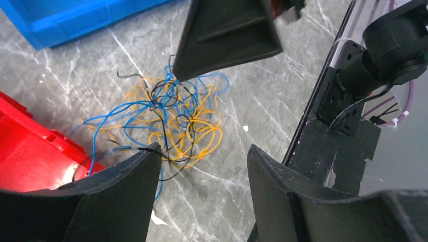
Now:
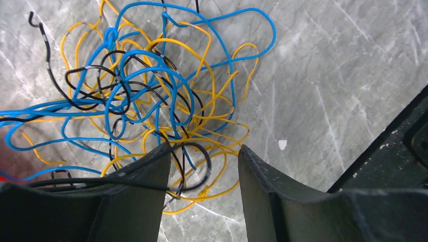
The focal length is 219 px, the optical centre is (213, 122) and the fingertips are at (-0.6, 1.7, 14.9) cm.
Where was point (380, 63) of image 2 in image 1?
[283, 82]
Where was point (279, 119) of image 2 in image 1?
[239, 114]
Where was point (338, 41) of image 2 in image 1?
[256, 75]
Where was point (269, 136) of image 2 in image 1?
[236, 124]
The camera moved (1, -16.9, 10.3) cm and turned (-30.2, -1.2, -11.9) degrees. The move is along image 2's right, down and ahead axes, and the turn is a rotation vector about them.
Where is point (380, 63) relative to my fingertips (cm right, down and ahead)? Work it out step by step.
Match in image 1: (283, 82)
Lens distortion: small
Corrected for the turn = (283, 82) rotated by (30.2, 1.2, 11.9) degrees = (331, -42)
Shift in y = -42 - 63 = -105 px
Pixels from centre = -42 - 122 = -164 px
Depth = (focal length × move down - pixels from centre × move ahead) / shift = (219 × (-16.9) - (-164) × 10.3) / (-105) = (-3701.1 - (-1689.2)) / (-105) = -2011.9 / (-105) = 19.2 cm
Right of the camera ≈ 14.9 cm
Down from the camera ≈ -5.2 cm
From the fingertips = (right, down, depth) - fingertips = (14.9, -5.2, 19.2) - (-0.6, 1.7, 14.9) = (15.5, -6.9, 4.3) cm
If I closed now, would that point be between the fingertips? no
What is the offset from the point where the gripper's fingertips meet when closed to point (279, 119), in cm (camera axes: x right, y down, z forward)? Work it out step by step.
Match in image 1: (239, 114)
Lens distortion: small
Corrected for the turn = (239, 114) rotated by (30.2, 1.2, 11.9) degrees = (264, -8)
Shift in y = -8 - 119 = -127 px
Pixels from centre = -8 - 122 = -130 px
Depth = (focal length × move down - pixels from centre × move ahead) / shift = (219 × (-16.9) - (-130) × 10.3) / (-127) = (-3701.1 - (-1339)) / (-127) = -2362.1 / (-127) = 18.6 cm
Right of the camera = (x - centre x) × depth / focal length = (279 - 213) × 18.6 / 219 = 5.6 cm
Down from the camera = (y - centre y) × depth / focal length = (119 - 122) × 18.6 / 219 = -0.3 cm
From the fingertips = (right, down, depth) - fingertips = (5.6, -0.3, 18.6) - (-0.6, 1.7, 14.9) = (6.2, -2.0, 3.7) cm
If I closed now, would that point be between the fingertips? no
